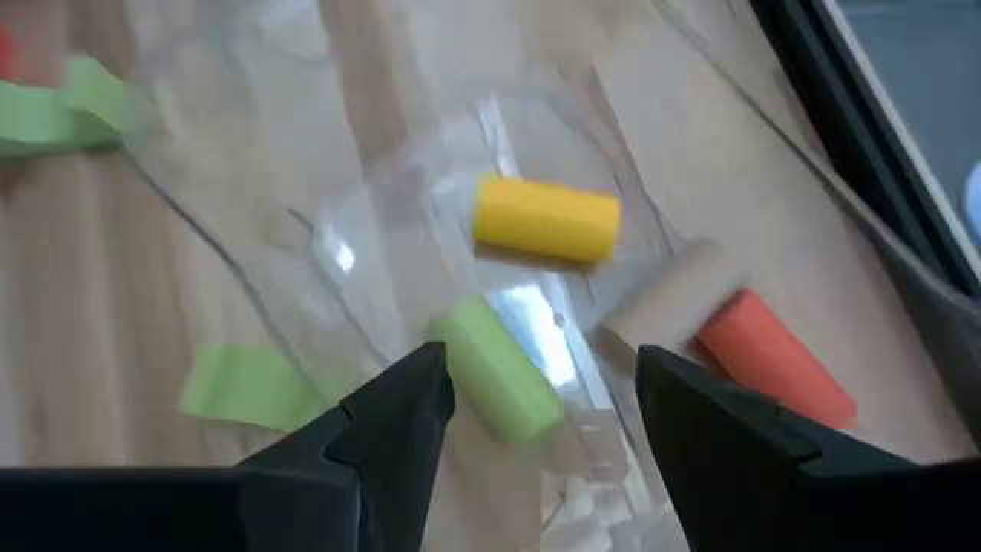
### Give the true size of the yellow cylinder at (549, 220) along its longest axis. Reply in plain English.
The maximum extent of the yellow cylinder at (549, 220) is roughly 2.3 in.

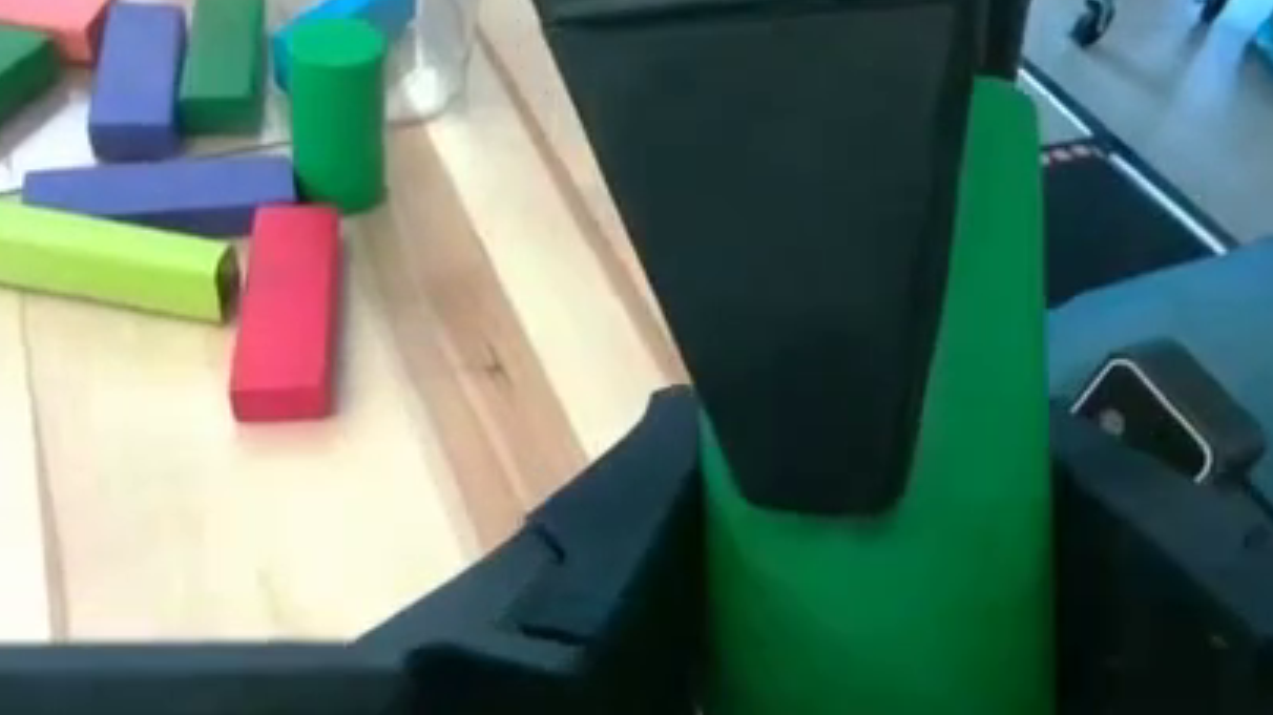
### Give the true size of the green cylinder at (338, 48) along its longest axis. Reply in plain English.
The maximum extent of the green cylinder at (338, 48) is roughly 2.4 in.

